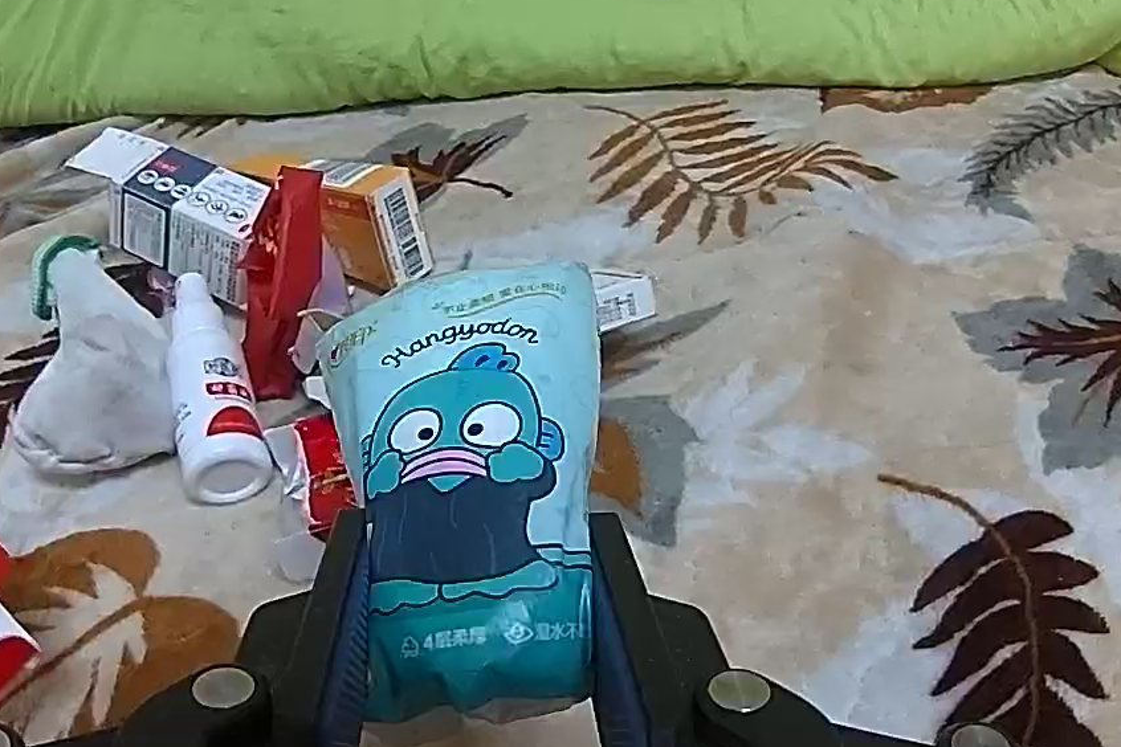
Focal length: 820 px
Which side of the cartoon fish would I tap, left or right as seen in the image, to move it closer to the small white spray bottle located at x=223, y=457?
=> right
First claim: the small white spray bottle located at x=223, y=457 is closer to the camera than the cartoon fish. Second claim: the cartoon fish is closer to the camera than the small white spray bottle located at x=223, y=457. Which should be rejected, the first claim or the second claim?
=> the first claim
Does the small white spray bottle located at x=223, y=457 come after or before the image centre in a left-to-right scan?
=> before
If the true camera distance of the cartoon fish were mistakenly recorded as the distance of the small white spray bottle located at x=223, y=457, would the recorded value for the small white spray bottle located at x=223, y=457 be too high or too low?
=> too low
